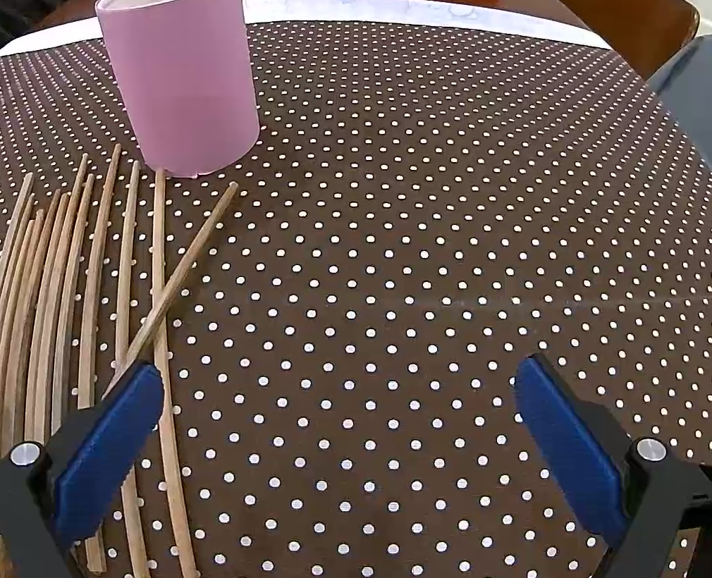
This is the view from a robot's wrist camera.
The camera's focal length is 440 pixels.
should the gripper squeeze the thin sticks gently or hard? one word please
gently
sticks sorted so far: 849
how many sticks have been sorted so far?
849 sticks have been sorted so far.
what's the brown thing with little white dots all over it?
it's a polka dot cloth covering the table.
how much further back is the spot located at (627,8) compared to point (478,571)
41.6cm more distance.
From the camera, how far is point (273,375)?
17.4cm from the camera.
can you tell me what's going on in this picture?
a gripper with blue pads is over a dotted brown cloth, with a bunch of thin wooden sticks on the left and a pink cup-like container behind them.
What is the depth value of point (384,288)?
I'd estimate 19.9cm.
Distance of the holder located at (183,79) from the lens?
Looks like 19.0cm.
